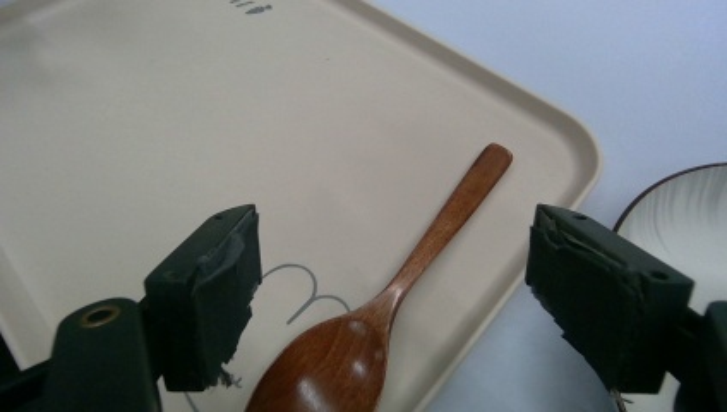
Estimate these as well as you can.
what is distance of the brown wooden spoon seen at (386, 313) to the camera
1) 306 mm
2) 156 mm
2
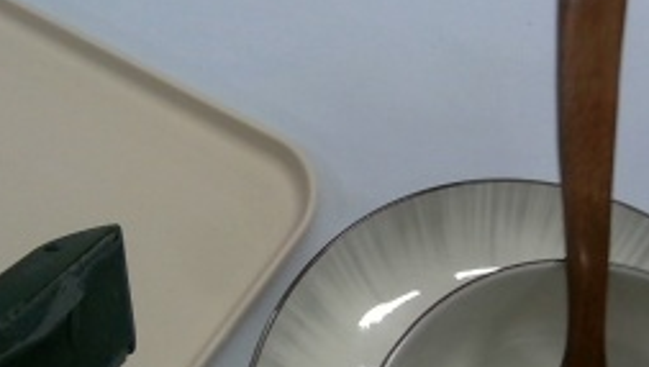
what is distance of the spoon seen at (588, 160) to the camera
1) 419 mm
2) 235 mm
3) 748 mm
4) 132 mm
4
